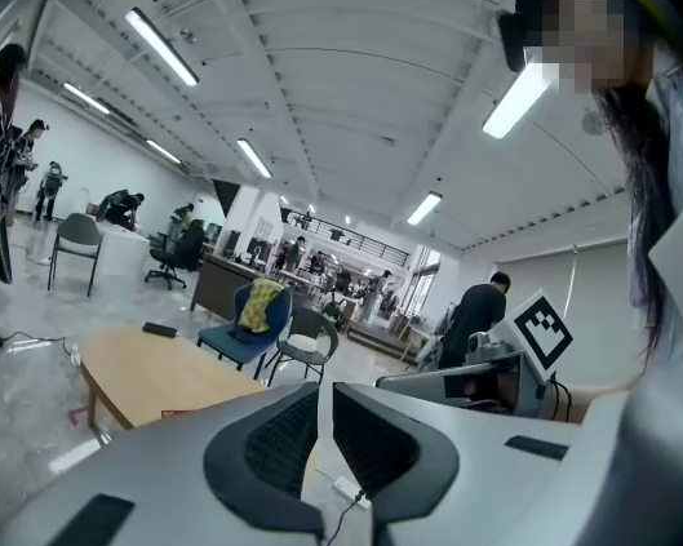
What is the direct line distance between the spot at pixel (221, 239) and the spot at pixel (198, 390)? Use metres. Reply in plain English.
Somewhere around 5.23 m.
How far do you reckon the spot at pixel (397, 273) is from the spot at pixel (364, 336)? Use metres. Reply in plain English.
1.66 m or so.
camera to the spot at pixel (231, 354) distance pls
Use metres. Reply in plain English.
Its depth is about 0.90 m.
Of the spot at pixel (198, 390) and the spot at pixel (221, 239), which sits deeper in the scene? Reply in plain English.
That would be the spot at pixel (221, 239).
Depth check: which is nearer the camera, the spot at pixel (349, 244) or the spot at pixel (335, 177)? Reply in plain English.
The spot at pixel (335, 177), it seems.
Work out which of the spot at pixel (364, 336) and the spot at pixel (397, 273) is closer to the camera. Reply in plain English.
The spot at pixel (364, 336) sits closer.
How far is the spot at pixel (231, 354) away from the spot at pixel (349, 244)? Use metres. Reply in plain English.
It comes to 3.84 m.
